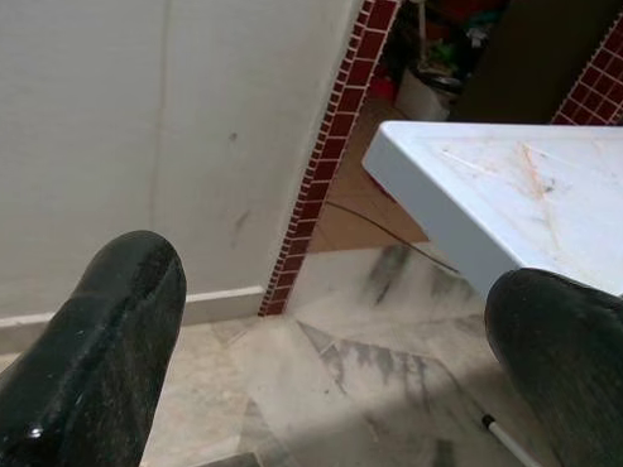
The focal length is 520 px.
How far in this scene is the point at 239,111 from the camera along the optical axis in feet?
2.837

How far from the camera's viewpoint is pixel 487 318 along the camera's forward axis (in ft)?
0.351

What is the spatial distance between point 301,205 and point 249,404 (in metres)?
0.412

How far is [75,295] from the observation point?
0.076 m

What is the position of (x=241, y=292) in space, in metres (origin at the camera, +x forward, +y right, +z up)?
(1.145, -0.156, -0.131)

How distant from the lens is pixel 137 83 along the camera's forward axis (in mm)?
760

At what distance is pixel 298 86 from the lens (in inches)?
34.88

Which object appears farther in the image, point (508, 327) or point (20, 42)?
point (20, 42)

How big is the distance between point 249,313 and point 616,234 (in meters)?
0.878

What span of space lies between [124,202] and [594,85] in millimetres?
1282

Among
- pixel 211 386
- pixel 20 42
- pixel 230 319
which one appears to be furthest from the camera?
pixel 230 319

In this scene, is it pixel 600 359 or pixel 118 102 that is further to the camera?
pixel 118 102

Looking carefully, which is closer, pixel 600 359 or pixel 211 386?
pixel 600 359

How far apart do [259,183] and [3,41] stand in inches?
18.17

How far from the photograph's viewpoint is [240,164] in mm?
931

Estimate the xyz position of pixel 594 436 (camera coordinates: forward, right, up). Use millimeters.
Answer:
(72, 40, -29)

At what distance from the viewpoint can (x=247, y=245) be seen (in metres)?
1.066

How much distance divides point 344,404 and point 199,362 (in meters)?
0.318

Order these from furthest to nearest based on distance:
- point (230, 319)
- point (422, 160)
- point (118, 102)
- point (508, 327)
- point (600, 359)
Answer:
1. point (230, 319)
2. point (118, 102)
3. point (422, 160)
4. point (508, 327)
5. point (600, 359)

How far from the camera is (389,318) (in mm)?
1339

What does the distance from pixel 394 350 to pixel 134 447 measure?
1.226m

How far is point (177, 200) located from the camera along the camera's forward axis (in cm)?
91.6

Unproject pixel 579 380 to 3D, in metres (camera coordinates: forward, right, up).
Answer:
(0.076, 0.040, -0.022)
